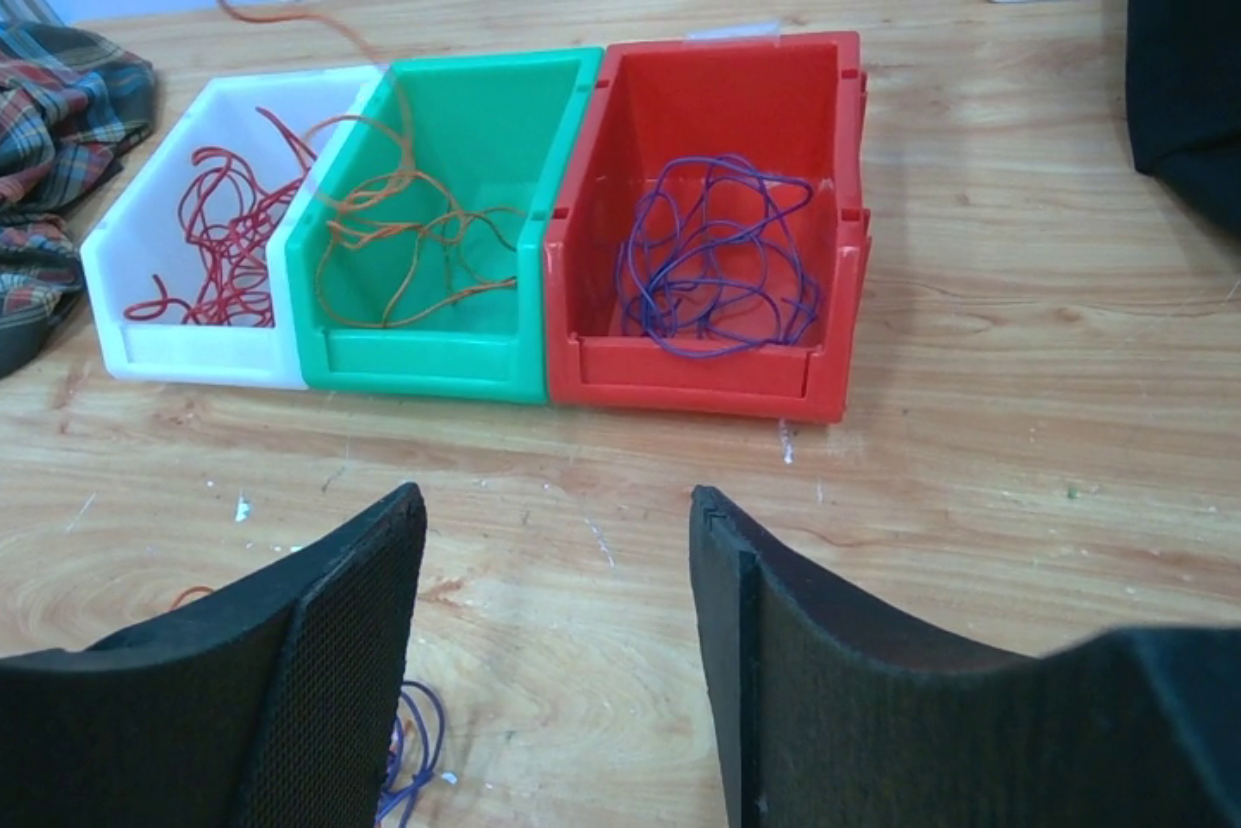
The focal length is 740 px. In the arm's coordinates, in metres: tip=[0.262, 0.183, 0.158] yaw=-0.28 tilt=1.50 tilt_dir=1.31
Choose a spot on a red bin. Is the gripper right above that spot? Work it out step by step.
Red bin: at (692, 371)
Going straight down, the gripper lands at: (655, 703)
Error right in the picture ≈ 0.026 m
Error up in the picture ≈ 0.115 m
Picture right, in the arm's axes = (cos(yaw), sin(yaw)) = (cos(-0.28), sin(-0.28)) = (0.961, -0.276)
Picture up, in the arm's axes = (-sin(yaw), cos(yaw)) = (0.276, 0.961)
Move = error right × picture right + error up × picture up = 0.026 × (0.961, -0.276) + 0.115 × (0.276, 0.961) = (0.057, 0.103) m
New position = tip + move = (0.262, 0.183) + (0.057, 0.103) = (0.319, 0.286) m
Length of the move = √(0.057² + 0.103²) = 0.118 m
Lined up (within 0.02 m)? 0.118 ≥ 0.02, so no
